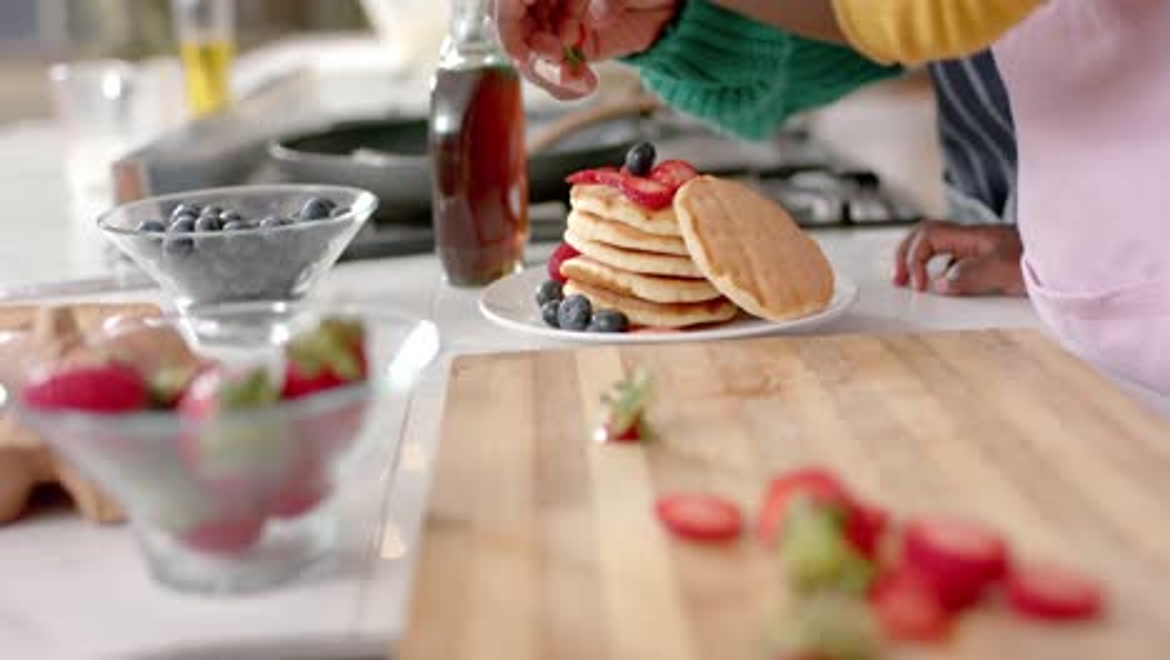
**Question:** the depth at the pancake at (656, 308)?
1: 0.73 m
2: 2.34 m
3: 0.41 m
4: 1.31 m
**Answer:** 4: 1.31 m

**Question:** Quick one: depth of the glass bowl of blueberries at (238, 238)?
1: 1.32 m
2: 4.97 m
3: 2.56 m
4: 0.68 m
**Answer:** 1: 1.32 m

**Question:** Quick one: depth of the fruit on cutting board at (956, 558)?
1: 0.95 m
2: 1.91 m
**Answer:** 1: 0.95 m

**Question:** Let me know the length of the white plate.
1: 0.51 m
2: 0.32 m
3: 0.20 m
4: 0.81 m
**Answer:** 3: 0.20 m

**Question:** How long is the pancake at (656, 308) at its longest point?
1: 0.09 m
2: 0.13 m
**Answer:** 1: 0.09 m

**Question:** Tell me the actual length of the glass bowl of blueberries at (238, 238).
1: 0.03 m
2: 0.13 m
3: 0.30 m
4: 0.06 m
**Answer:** 2: 0.13 m

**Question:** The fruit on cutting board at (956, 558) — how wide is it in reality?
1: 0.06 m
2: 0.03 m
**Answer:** 2: 0.03 m

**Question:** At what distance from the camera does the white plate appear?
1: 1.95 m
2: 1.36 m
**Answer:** 2: 1.36 m

